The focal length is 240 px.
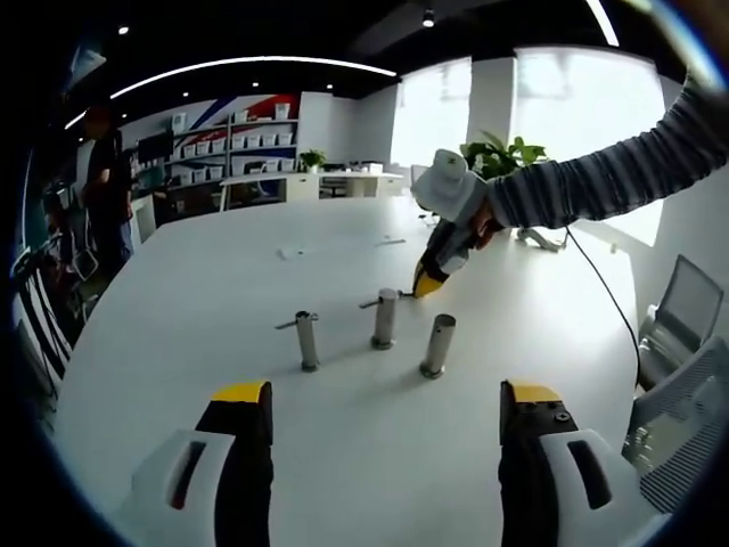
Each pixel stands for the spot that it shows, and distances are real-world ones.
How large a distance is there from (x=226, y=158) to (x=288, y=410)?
17.898 ft

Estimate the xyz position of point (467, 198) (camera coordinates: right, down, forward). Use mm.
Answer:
(96, -88, 243)

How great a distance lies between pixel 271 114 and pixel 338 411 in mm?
5938

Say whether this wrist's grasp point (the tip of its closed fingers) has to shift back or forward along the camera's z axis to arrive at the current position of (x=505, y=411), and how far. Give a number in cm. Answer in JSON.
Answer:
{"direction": "back", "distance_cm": 3.2}

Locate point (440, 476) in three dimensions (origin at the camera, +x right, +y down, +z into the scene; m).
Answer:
(0.044, 0.147, 0.130)

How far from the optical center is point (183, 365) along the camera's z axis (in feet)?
0.609

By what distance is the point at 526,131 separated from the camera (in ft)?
6.406

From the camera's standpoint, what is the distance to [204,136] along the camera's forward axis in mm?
3445

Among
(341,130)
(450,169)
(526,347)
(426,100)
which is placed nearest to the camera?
(450,169)

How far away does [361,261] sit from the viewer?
0.458 metres

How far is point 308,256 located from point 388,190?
3205 millimetres

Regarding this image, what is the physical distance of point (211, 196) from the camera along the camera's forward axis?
3946mm

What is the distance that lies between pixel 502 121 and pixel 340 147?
13.208 feet

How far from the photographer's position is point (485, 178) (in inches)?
28.41

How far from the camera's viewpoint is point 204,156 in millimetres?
3552

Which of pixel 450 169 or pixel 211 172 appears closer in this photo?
pixel 450 169

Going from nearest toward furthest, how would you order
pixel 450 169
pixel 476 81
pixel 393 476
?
pixel 393 476 → pixel 450 169 → pixel 476 81

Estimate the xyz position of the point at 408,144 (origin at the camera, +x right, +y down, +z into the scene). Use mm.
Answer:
(497, -2395, 3795)

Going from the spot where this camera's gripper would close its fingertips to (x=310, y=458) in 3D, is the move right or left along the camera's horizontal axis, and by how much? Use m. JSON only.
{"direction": "left", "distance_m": 0.056}

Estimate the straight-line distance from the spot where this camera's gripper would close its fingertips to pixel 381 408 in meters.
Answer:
0.090

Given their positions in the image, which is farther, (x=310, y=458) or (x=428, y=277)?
(x=428, y=277)

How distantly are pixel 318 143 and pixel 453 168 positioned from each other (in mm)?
5639

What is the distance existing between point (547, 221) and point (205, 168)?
561.7 cm

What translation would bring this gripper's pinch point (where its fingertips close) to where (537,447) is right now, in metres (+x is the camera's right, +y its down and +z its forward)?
(0.046, -0.005, -0.065)

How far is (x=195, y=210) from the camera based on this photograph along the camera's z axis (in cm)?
386.7

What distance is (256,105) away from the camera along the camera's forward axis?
3.818 m

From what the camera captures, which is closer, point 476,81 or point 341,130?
point 476,81
